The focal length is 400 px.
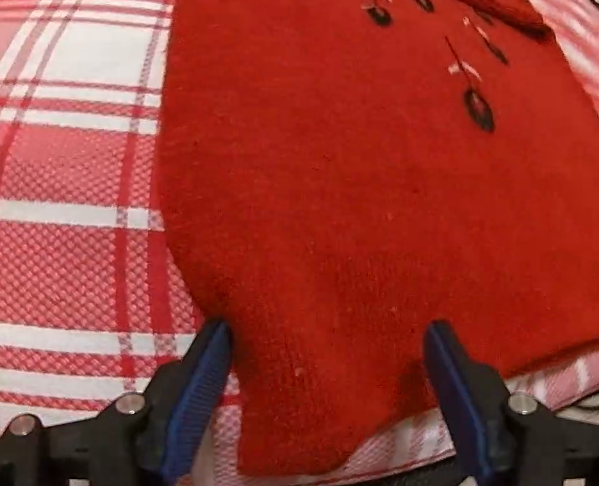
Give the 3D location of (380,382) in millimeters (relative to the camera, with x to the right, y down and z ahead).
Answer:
(26, 45, 119)

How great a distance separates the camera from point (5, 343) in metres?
0.087

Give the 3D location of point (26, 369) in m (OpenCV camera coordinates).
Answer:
(-0.077, 0.036, 0.087)

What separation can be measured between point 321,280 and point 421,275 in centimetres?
4.1

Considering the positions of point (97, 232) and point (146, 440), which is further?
point (97, 232)

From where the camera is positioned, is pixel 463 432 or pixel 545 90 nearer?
pixel 463 432

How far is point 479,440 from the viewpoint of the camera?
0.218ft

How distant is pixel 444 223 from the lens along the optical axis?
6.14 inches

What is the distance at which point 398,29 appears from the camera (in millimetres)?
221

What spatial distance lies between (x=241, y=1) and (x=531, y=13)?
337 millimetres

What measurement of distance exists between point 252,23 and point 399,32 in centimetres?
9.9

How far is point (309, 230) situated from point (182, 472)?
89 millimetres

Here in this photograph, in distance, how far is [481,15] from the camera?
0.972ft

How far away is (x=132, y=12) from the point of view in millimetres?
165

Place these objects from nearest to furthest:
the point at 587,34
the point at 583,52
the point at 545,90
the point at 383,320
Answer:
the point at 383,320, the point at 545,90, the point at 583,52, the point at 587,34

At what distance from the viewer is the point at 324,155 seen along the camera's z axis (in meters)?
0.152

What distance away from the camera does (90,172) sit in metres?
0.120

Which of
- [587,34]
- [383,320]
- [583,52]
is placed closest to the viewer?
[383,320]

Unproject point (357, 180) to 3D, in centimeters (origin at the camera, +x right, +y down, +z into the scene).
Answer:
(2.3, -2.4, 15.1)

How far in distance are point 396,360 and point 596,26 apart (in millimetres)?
1001

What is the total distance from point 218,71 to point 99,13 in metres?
0.081

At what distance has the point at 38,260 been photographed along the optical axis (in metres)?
0.102
